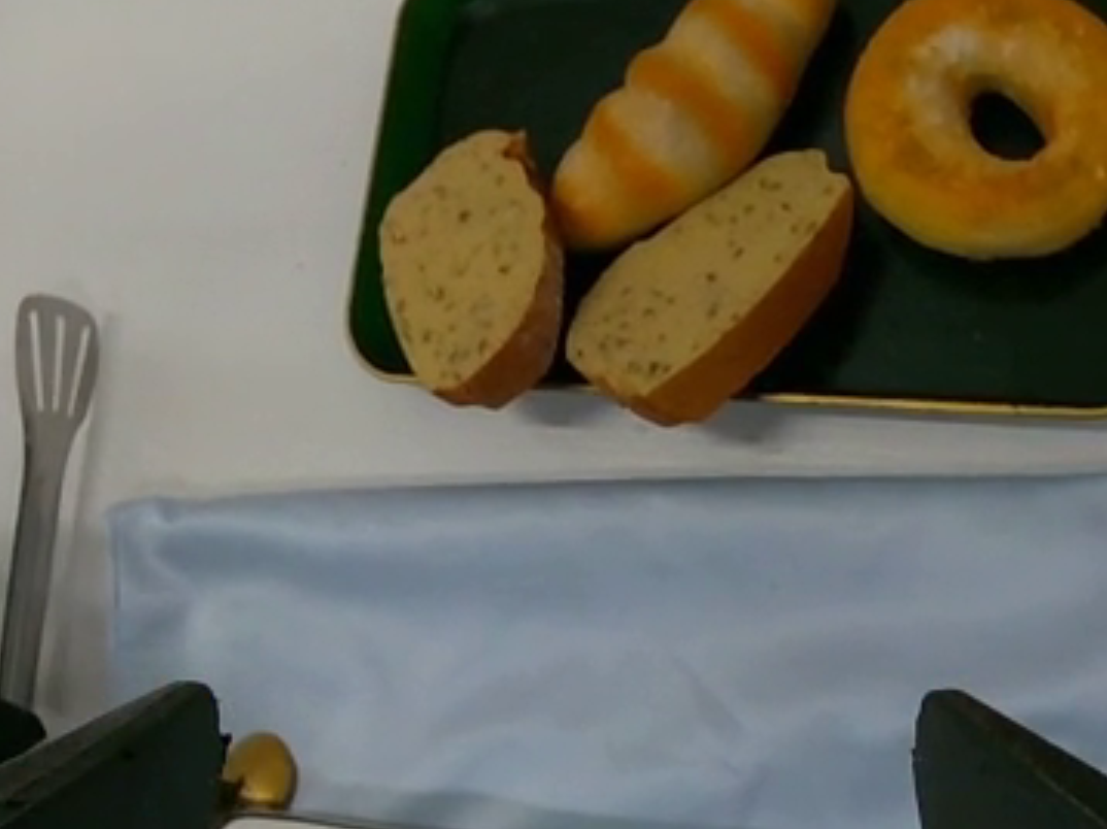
Laying a cloth over one half of the frame, right or left, which half leaves the doughnut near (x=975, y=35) covered?

Right.

Where should a robot be, right or left of the doughnut, to push it away from the side edge of the picture it's nearest?

Right.

